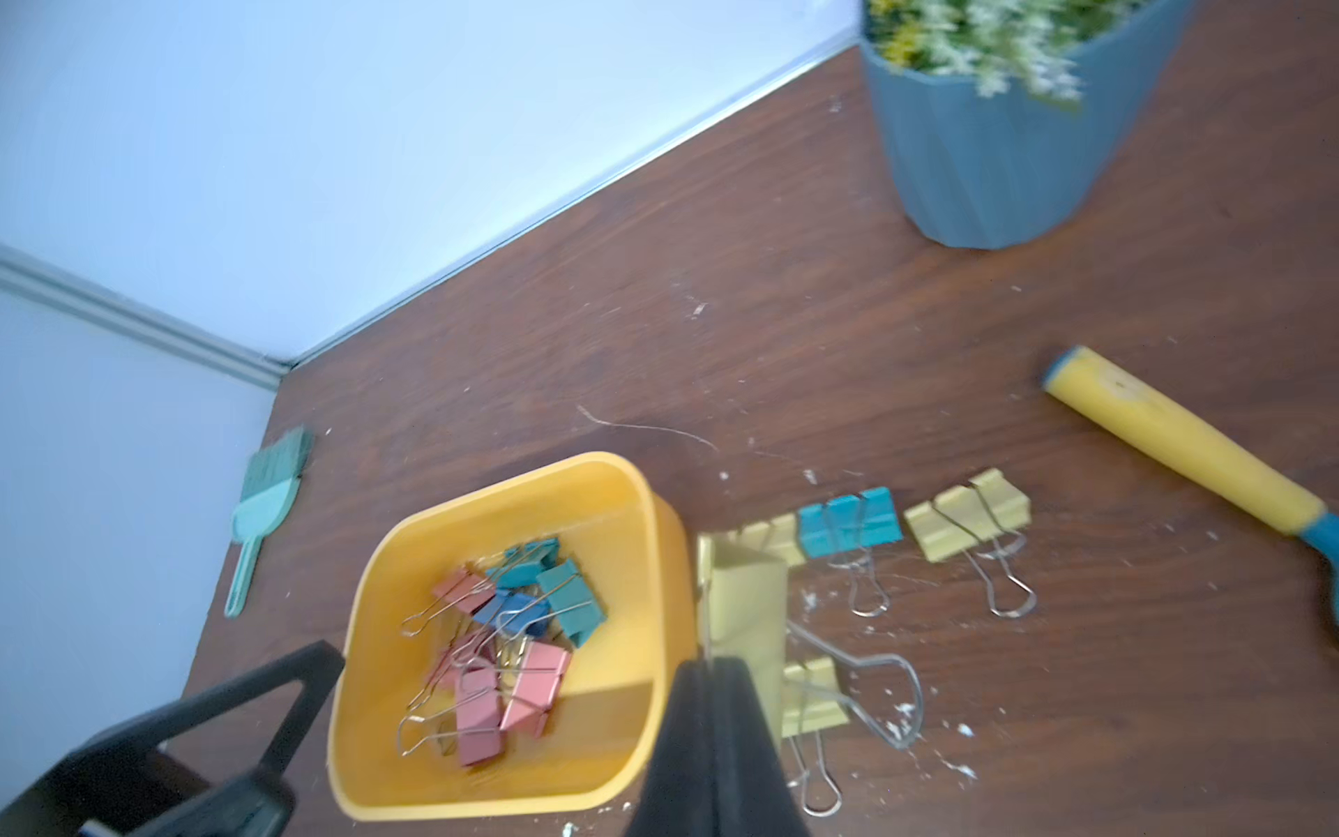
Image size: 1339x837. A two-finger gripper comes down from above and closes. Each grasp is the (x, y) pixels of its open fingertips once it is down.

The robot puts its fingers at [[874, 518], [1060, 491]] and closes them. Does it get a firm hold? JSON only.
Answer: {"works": false, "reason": "blocked"}

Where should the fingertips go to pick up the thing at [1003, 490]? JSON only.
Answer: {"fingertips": [[898, 560], [1031, 473]]}

